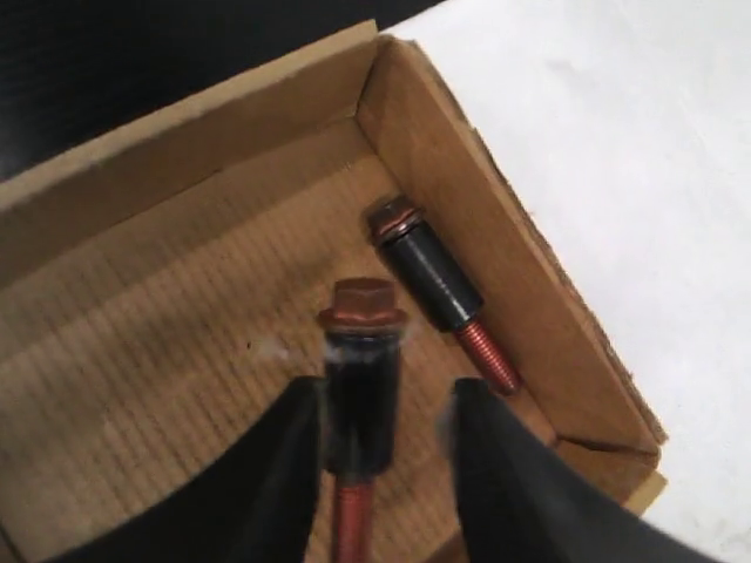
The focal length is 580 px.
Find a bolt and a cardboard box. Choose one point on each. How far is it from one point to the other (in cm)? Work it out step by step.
Bolt: at (407, 243), depth ≈ 17.9 cm
Cardboard box: at (176, 251), depth ≈ 17.2 cm
Offset in the image plane ≈ 6.9 cm
Depth offset = 17.9 - 17.2 = 0.7 cm
Straight-line distance = sqrt(offset in the image plane^2 + depth offset^2) = sqrt(6.9^2 + 0.7^2) = 6.9 cm
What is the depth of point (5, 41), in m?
0.170
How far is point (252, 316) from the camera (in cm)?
17.6
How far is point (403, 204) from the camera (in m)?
0.184
